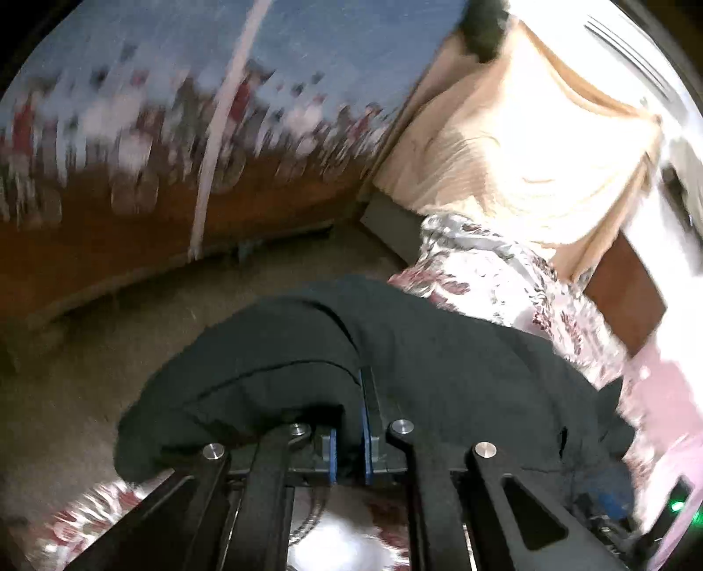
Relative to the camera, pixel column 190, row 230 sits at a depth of 48.3 cm.
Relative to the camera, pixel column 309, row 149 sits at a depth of 55.3 cm.
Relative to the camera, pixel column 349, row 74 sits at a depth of 44.1 cm.
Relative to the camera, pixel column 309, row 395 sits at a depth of 8.5 cm.
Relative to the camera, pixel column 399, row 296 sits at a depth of 20.2 cm.
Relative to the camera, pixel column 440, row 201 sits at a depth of 94.7 cm.
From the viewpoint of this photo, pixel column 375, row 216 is 127.1 cm away.
